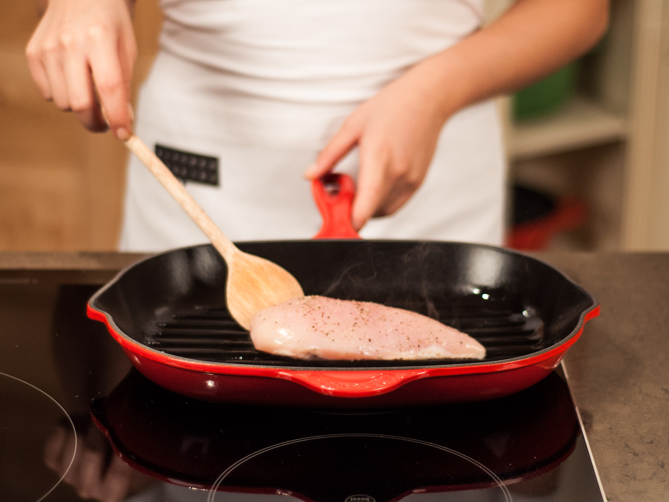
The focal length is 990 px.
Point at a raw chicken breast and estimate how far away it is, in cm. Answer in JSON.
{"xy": [355, 332], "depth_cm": 62.2}
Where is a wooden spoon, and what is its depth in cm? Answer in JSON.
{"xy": [242, 266], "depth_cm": 66.2}
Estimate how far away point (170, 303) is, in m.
0.665
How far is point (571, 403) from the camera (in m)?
0.569
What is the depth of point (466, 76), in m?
0.788
